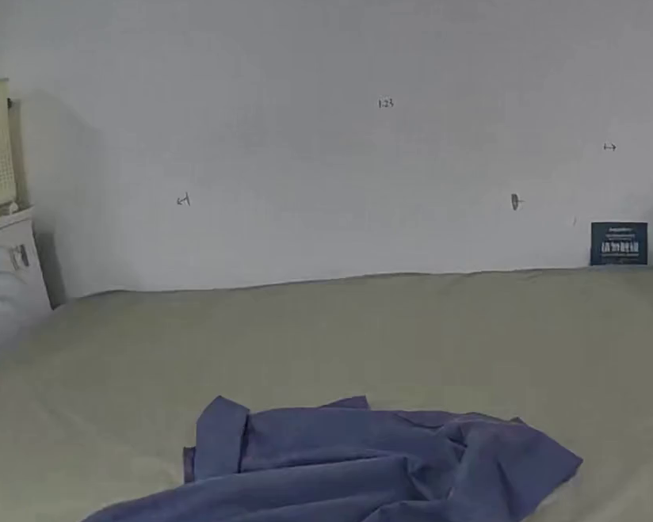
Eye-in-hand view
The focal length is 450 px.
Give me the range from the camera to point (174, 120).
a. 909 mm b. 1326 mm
b. 1326 mm
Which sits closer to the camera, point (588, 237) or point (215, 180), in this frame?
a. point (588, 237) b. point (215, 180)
a. point (588, 237)
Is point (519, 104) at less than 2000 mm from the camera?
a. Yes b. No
a. Yes
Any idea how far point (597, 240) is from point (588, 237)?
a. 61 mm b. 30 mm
b. 30 mm
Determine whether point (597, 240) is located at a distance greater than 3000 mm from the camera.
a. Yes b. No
b. No
